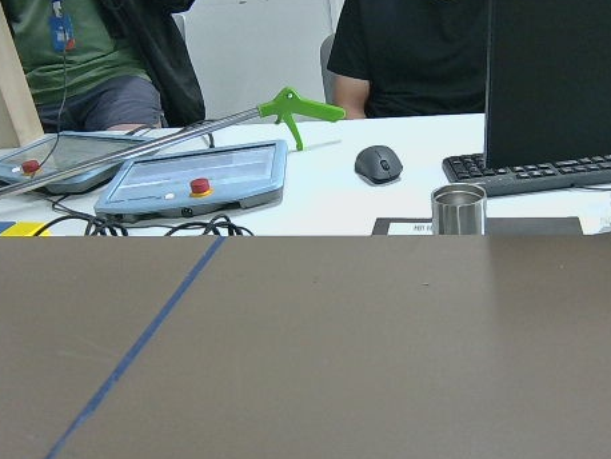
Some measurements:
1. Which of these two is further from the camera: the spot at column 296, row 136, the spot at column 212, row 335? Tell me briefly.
The spot at column 296, row 136.
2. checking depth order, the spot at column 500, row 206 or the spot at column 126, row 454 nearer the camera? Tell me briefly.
Closer: the spot at column 126, row 454
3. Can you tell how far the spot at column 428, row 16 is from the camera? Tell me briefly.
1.343 metres.
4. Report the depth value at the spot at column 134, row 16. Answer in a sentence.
I'd say 1.652 metres.
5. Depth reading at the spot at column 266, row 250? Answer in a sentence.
The depth is 0.620 metres.
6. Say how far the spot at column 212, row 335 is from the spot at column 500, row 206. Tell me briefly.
Somewhere around 0.510 metres.
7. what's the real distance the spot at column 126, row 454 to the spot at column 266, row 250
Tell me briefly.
Somewhere around 0.258 metres.
